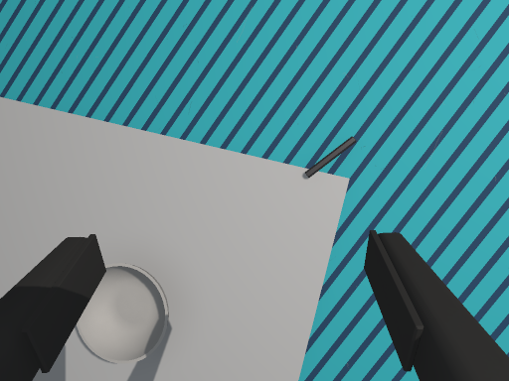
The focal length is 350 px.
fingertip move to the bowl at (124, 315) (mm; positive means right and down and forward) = -137, 233, 183
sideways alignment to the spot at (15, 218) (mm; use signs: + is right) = -276
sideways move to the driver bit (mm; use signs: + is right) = 79
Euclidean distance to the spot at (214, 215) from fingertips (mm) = 265
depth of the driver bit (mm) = 349
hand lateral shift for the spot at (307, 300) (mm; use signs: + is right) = 58
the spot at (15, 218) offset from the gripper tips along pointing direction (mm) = 254
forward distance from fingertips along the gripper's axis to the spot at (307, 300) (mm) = 174
